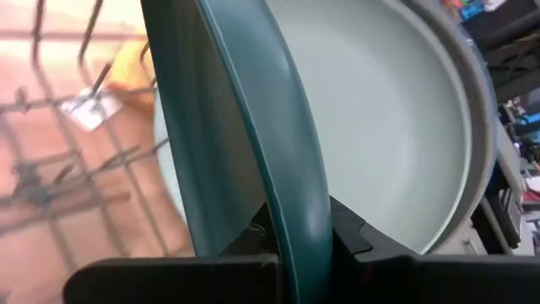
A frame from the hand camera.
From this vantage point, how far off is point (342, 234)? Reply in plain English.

The camera sees point (342, 234) at a depth of 6.8 cm.

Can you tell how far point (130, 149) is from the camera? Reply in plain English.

In this image, the depth of point (130, 149) is roughly 28.8 cm.

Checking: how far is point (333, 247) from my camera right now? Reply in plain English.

By my estimate, point (333, 247) is 6.8 cm from the camera.

